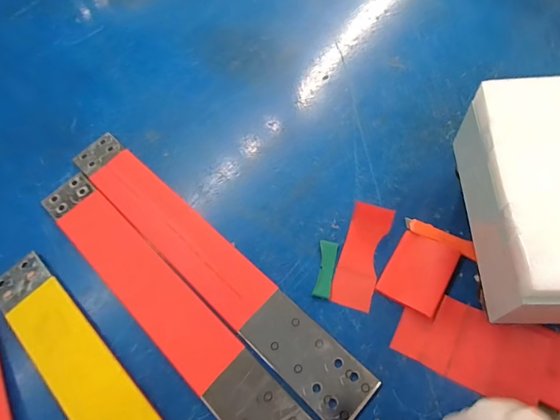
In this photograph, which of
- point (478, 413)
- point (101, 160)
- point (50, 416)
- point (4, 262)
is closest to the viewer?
point (478, 413)

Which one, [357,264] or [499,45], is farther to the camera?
[499,45]

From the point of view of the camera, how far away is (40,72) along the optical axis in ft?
3.162

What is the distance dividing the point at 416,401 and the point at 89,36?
1100 millimetres

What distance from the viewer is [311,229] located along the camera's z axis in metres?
0.669

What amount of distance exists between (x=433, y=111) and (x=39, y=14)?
3.642 feet

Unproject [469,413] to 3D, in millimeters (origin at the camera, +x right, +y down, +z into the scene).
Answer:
(206, 221, 389)

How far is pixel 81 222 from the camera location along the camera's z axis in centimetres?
71.1

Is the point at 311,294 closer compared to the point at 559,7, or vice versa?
the point at 311,294

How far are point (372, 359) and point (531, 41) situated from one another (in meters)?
0.792

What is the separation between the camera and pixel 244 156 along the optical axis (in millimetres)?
763

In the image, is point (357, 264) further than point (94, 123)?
No

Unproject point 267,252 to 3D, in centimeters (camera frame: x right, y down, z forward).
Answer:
(-2.1, 7.6, 65.4)

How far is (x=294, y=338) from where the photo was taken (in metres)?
0.575

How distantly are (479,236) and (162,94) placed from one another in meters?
0.716

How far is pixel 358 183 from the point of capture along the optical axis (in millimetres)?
701

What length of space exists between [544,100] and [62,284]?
0.796 m

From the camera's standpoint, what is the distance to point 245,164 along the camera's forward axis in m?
0.755

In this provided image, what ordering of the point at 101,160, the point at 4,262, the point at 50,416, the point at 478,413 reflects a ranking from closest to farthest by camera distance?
the point at 478,413
the point at 50,416
the point at 4,262
the point at 101,160

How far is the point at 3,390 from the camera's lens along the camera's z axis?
58.3 centimetres

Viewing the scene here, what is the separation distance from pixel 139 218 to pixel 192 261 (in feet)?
0.458

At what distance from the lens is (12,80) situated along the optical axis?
0.953 metres

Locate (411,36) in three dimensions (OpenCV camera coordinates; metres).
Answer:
(0.308, -0.404, 0.874)
